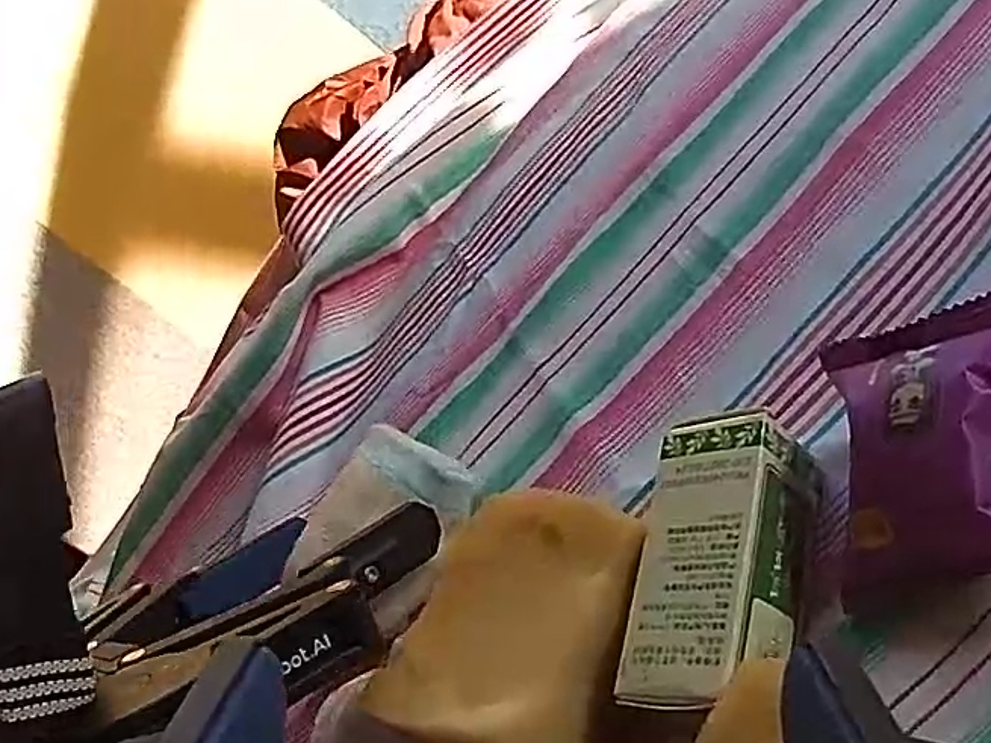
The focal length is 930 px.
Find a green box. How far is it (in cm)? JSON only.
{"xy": [716, 571], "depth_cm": 20.6}
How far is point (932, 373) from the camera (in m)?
0.185
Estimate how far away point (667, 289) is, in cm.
30.9
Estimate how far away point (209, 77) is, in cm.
87.1
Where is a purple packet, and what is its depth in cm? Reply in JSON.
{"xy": [931, 450], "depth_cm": 17.9}
